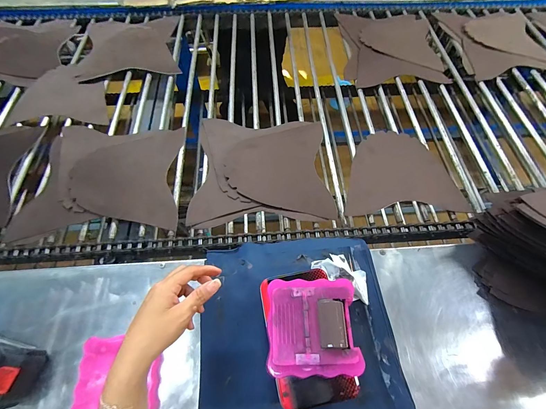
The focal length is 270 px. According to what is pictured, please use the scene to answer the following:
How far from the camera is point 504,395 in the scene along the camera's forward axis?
38.7 centimetres

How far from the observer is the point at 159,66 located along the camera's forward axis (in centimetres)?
78.7

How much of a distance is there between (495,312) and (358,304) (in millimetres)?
232

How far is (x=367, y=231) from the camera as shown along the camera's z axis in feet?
1.753

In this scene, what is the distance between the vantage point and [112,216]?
547 millimetres

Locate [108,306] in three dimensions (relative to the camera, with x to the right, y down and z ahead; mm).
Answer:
(-277, 173, 451)

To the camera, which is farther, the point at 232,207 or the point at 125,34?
the point at 125,34

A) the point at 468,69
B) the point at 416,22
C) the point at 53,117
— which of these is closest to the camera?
the point at 53,117

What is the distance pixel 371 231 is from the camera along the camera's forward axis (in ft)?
1.748

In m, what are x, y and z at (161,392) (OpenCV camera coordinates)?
(-0.194, 0.330, 0.456)

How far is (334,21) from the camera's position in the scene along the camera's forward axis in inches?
36.44

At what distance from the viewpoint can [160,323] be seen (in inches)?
11.06

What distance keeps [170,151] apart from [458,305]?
2.116 ft

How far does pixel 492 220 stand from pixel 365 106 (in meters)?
0.404

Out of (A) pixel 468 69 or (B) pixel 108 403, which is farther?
(A) pixel 468 69

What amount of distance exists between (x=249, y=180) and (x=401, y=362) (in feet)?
1.400

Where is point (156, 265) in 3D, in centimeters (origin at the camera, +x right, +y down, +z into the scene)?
(-20.7, 11.1, 47.8)

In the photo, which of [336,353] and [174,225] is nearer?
[336,353]

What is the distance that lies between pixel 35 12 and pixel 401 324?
135.2 cm

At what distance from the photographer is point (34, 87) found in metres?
0.748

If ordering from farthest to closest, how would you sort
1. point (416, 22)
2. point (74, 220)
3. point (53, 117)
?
point (416, 22)
point (53, 117)
point (74, 220)

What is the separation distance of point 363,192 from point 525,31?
89.6 cm

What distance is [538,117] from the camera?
26.90 inches
